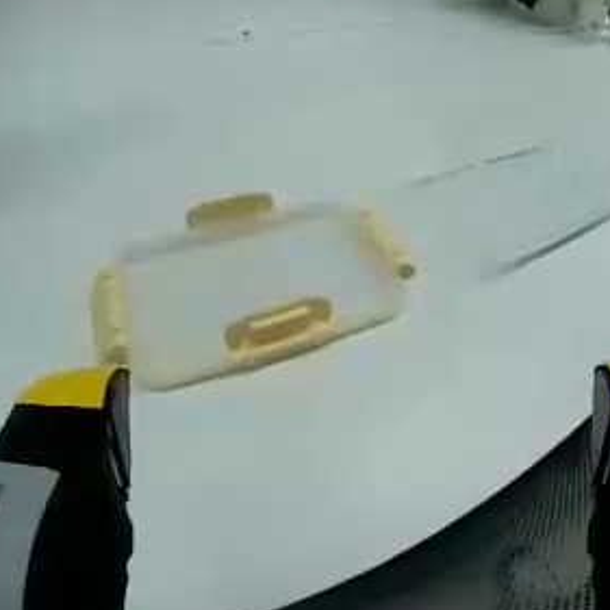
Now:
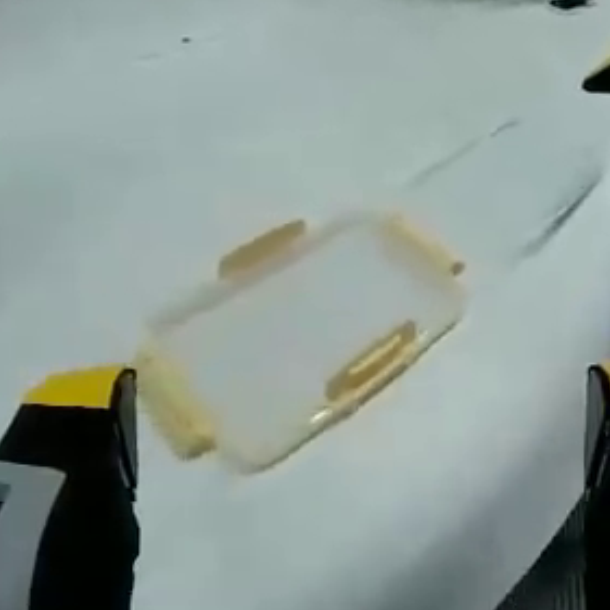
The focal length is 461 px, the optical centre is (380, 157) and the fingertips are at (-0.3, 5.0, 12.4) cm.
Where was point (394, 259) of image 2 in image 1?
[350, 250]
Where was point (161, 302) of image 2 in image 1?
[131, 239]
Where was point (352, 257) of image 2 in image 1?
[312, 240]
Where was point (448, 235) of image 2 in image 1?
[415, 241]
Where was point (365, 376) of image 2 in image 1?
[269, 337]
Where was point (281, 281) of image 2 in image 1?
[240, 246]
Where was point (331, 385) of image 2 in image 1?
[230, 334]
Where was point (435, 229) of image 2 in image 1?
[402, 232]
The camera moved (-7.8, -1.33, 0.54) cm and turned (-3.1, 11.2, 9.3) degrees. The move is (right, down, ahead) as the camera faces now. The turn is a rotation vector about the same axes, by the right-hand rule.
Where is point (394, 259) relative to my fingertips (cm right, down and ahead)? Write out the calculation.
Match in image 1: (350, 250)
Lens distortion: small
Corrected for the turn = (350, 250) rotated by (3.1, -11.2, -9.3) degrees = (272, 238)
Parallax in x = 272 − 394 = -122 px
Pixels from centre = 272 − 380 = -108 px
Depth = (focal length × move right − pixels from centre × move ahead) ÷ parallax = (461 × (-7.8) − (-108) × 0.54) ÷ (-122) = (-3595.8 − (-58.32)) ÷ (-122) = -3537.48 ÷ (-122) = 29.0 cm
Right of the camera = (x − centre x) × depth ÷ focal length = (394 − 380) × 29.0 ÷ 461 = 0.9 cm
Down from the camera = (y − centre y) × depth ÷ focal length = (259 − 157) × 29.0 ÷ 461 = 6.4 cm
From the fingertips = (right, down, depth) − fingertips = (0.9, 6.4, 29.0) − (-0.3, 5.0, 12.4) = (1.2, 1.4, 16.6) cm
If I closed now, would that point be between the fingertips? no
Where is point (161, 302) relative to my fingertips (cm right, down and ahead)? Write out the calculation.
Match in image 1: (131, 239)
Lens distortion: large, but it mostly cancels out here
Corrected for the turn = (131, 239) rotated by (3.1, -11.2, -9.3) degrees = (21, 275)
Parallax in x = 21 − 161 = -140 px
Pixels from centre = 21 − 380 = -359 px
Depth = (focal length × move right − pixels from centre × move ahead) ÷ parallax = (461 × (-7.8) − (-359) × 0.54) ÷ (-140) = (-3595.8 − (-193.86)) ÷ (-140) = -3401.94 ÷ (-140) = 24.3 cm
Right of the camera ≈ -13.0 cm
Down from the camera ≈ 8.7 cm
From the fingertips = (right, down, depth) − fingertips = (-13.0, 8.7, 24.3) − (-0.3, 5.0, 12.4) = (-12.7, 3.7, 11.9) cm
If I closed now, would that point be between the fingertips? no
